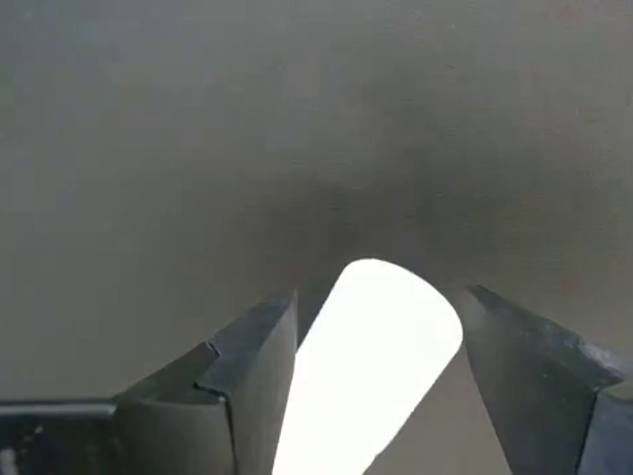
depth to the spot at (402, 82)	105 millimeters
the spot at (286, 341) camera depth	93 millimeters
the spot at (602, 78) camera range	95 millimeters
